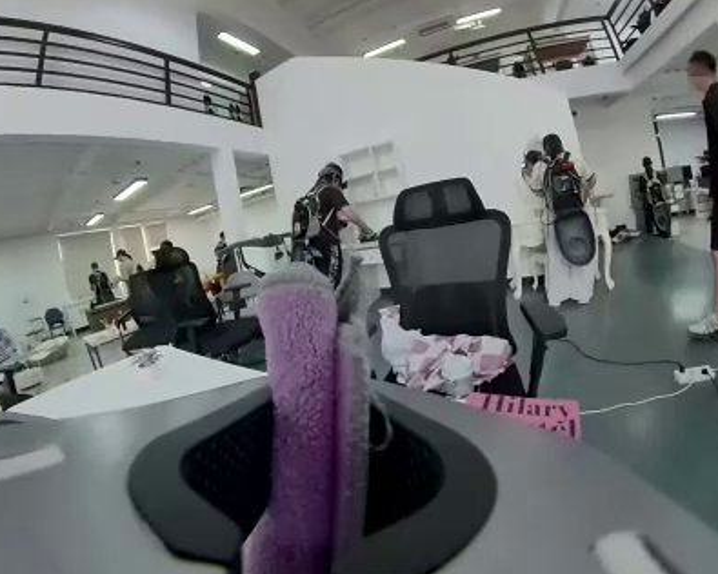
### From the camera's point of view, how much farther is the surface at (380, 20) than the surface at (248, 340) in feet? Return JSON.
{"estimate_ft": 10.9}

### Is the surface at (219, 180) less than 5 ft from the camera? Return JSON.
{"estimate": false}

### Measure how far the surface at (535, 88) and the surface at (248, 340) are from each other. (in feet) Return JSON.
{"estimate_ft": 12.3}

### Does the camera see the surface at (288, 15) from a shorter distance than the surface at (409, 91)? Return JSON.
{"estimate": false}

### Range to the surface at (235, 222) in feet? Return JSON.
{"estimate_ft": 10.6}

### Looking at this photo, what's the depth of the surface at (535, 88) in feet? Return JSON.
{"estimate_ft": 7.6}

### The surface at (288, 15) and the surface at (219, 180): distance in feet? Return JSON.
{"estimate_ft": 15.8}

